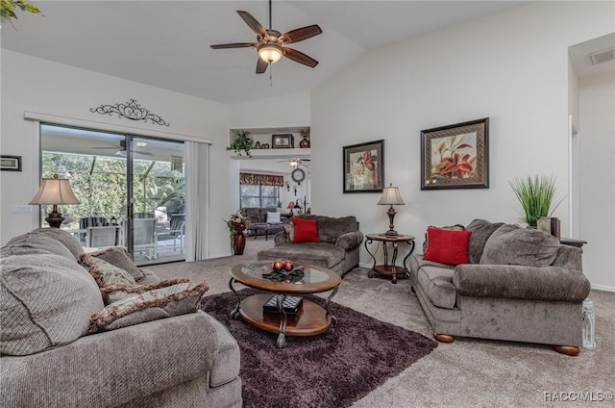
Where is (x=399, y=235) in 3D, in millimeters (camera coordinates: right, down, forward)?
(1317, 448, 4117)

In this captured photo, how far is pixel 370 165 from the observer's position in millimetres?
4672

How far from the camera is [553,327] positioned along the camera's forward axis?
81.7 inches

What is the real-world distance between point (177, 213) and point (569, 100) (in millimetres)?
6043

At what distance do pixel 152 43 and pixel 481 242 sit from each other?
4.76 m

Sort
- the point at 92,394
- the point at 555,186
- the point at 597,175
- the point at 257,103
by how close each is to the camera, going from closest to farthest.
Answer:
the point at 92,394, the point at 555,186, the point at 597,175, the point at 257,103

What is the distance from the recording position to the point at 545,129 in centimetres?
308

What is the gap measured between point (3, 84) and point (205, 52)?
2.64m

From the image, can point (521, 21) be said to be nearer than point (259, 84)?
Yes

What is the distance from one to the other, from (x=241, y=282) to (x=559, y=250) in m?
2.48

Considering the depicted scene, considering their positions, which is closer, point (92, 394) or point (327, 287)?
point (92, 394)

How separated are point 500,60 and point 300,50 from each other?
261cm

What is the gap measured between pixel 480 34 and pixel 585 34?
1.00 meters

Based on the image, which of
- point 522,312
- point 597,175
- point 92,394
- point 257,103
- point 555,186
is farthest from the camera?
point 257,103

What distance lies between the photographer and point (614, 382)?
1764 millimetres

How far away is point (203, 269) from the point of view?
4.79 meters

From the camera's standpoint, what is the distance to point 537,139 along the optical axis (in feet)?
10.3

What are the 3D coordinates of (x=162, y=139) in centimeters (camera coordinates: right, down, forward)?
(-266, -119, 528)

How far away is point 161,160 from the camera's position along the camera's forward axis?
5.39 m

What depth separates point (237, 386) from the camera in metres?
1.37

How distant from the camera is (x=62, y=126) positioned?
4.32 m

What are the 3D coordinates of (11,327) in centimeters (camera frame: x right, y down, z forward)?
(-90, 37, 87)
